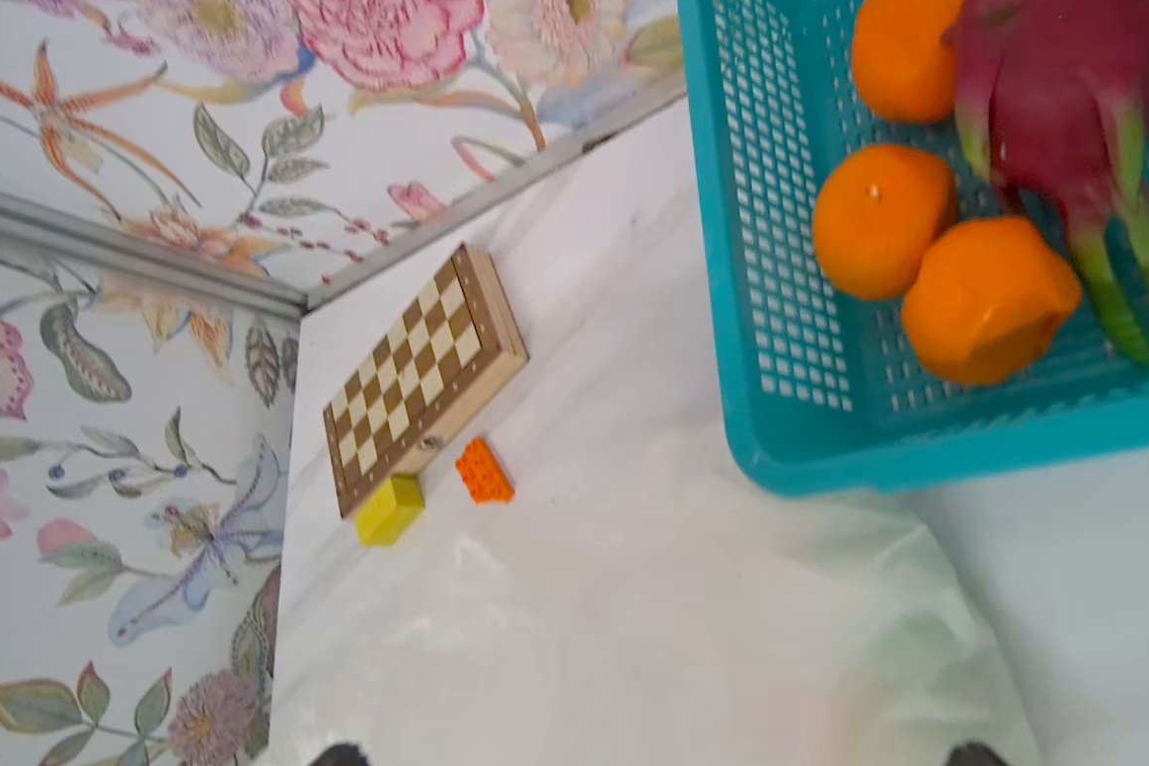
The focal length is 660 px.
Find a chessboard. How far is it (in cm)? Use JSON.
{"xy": [422, 378], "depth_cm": 57.9}
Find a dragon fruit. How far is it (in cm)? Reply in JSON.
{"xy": [1059, 69], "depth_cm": 26.4}
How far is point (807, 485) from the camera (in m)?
0.276
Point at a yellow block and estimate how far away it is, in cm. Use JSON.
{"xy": [390, 511], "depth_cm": 58.0}
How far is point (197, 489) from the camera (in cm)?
73.8
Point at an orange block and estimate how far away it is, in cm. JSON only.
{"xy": [484, 469], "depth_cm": 54.4}
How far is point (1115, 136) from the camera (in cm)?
26.3
